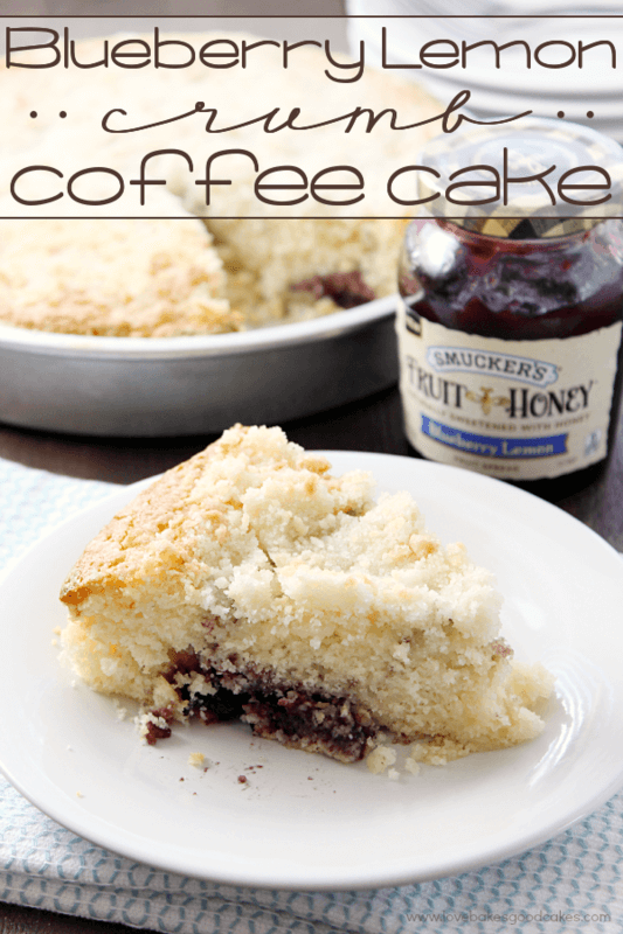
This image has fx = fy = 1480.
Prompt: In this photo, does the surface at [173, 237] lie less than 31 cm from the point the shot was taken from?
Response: No

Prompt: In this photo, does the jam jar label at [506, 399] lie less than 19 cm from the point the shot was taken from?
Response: No

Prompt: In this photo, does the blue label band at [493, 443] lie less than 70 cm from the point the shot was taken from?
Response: Yes

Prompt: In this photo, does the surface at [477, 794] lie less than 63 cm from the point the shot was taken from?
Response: Yes

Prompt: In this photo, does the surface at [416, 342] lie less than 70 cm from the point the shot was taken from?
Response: Yes

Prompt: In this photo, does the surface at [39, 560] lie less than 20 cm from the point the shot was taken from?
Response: No

